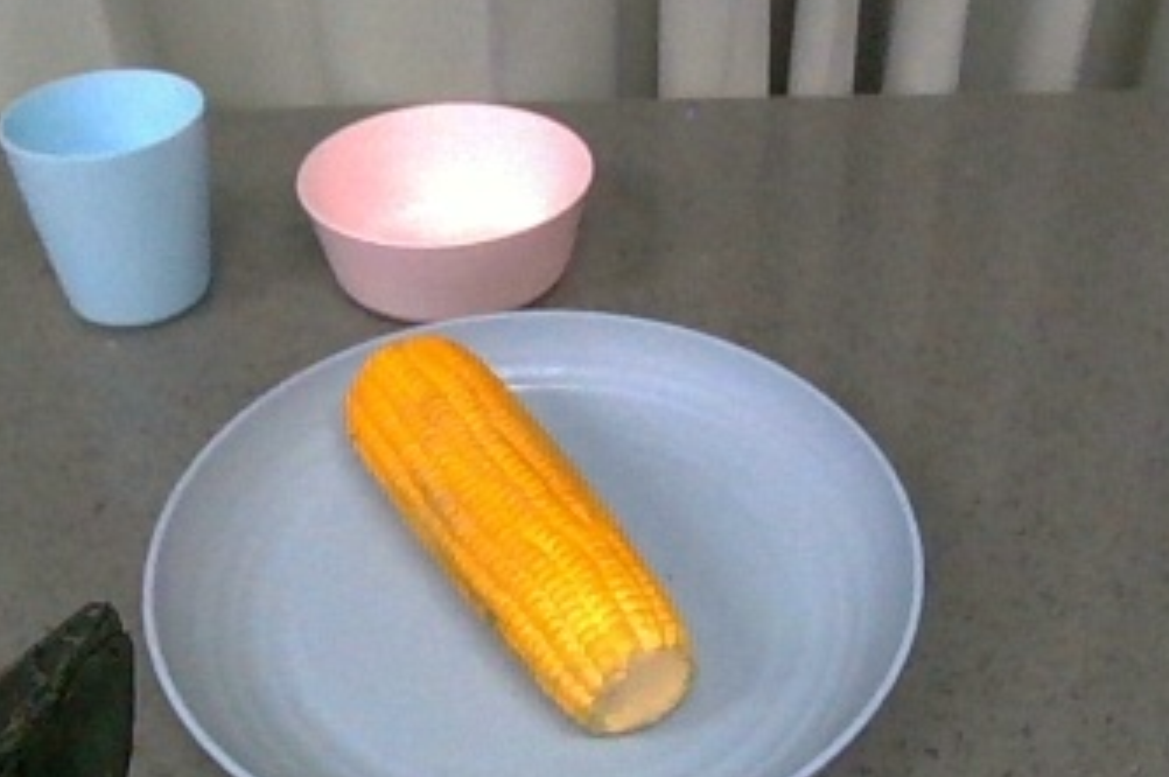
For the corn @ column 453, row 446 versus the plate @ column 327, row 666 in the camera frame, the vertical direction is up.
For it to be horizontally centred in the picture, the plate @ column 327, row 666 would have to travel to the right.
